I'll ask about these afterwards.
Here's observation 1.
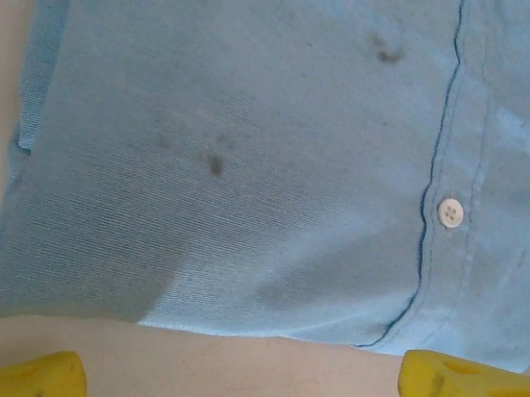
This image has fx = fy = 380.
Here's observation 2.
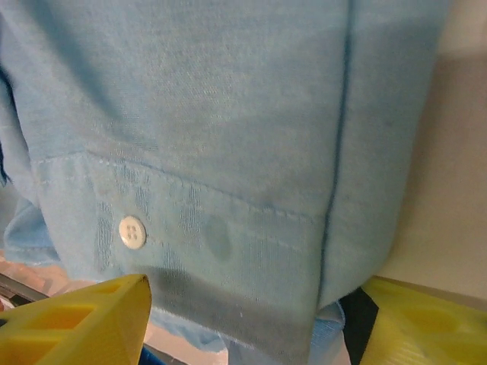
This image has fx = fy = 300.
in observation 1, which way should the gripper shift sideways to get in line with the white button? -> right
